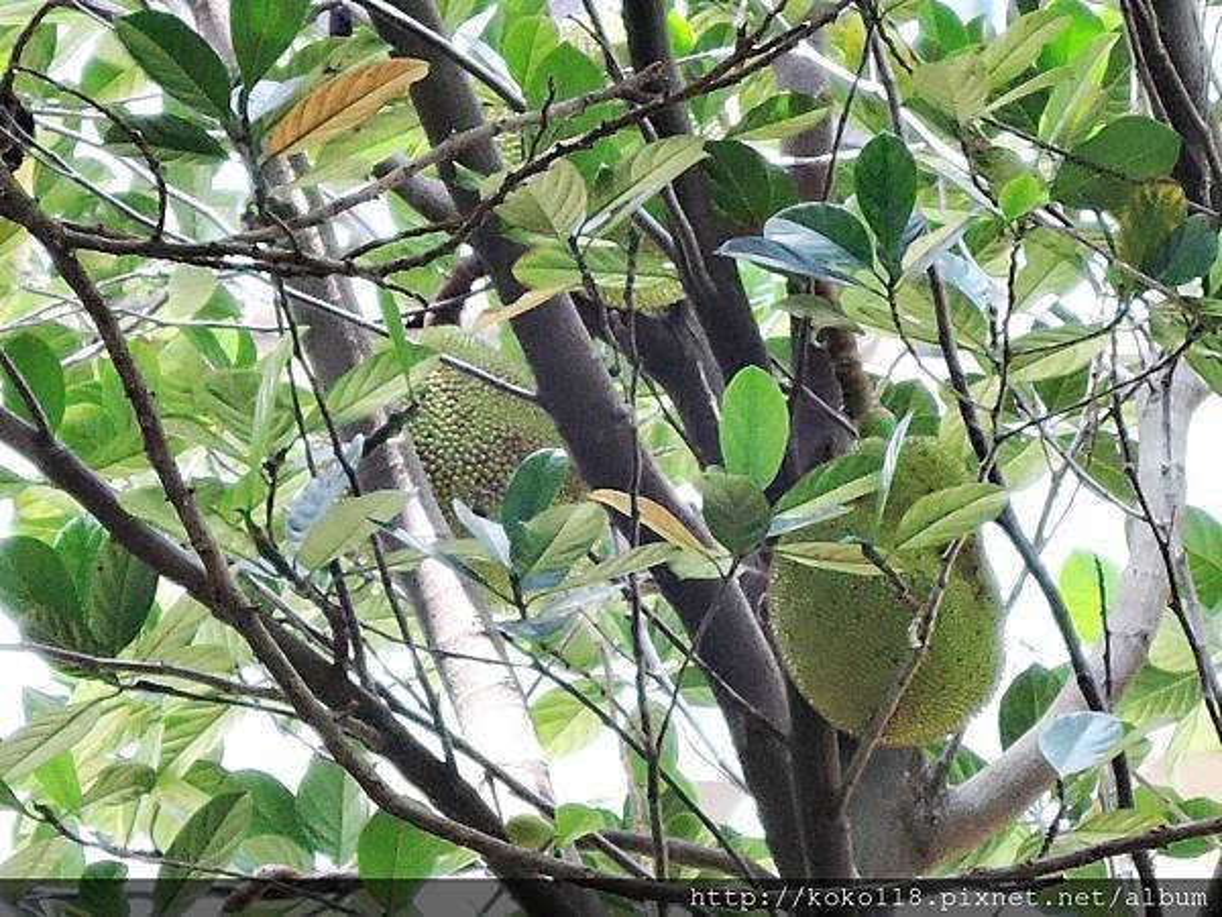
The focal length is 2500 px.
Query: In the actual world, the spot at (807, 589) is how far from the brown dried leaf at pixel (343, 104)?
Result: Approx. 91 cm
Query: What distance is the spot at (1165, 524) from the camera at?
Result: Approx. 264 cm
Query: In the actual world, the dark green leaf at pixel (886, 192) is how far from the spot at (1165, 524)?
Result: Approx. 67 cm
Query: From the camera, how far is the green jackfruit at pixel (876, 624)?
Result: Approx. 268 cm
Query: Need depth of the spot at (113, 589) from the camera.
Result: Approx. 222 cm
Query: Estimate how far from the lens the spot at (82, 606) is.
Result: Approx. 224 cm
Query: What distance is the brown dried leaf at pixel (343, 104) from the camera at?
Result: Approx. 202 cm
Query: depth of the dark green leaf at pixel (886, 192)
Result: Approx. 216 cm
